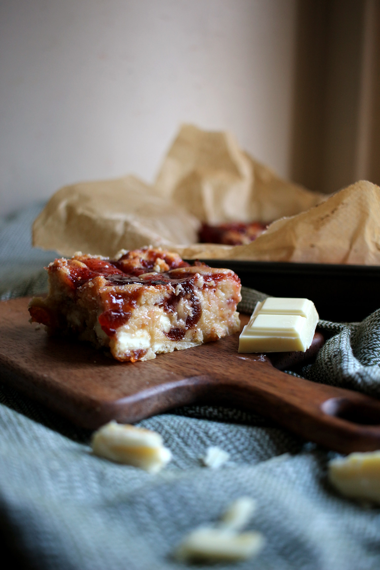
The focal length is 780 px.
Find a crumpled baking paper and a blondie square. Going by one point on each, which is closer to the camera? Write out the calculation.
Crumpled baking paper: pixel (170, 202), depth ≈ 53.8 cm
Blondie square: pixel (138, 302), depth ≈ 29.6 cm
Comparison: 29.6 < 53.8
Answer: blondie square
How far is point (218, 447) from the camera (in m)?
0.25
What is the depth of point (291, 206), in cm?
60.5
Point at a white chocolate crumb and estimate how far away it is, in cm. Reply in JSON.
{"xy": [219, 546], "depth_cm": 20.8}
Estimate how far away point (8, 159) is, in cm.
51.4
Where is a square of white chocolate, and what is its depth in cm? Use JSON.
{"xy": [280, 326], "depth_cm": 30.2}
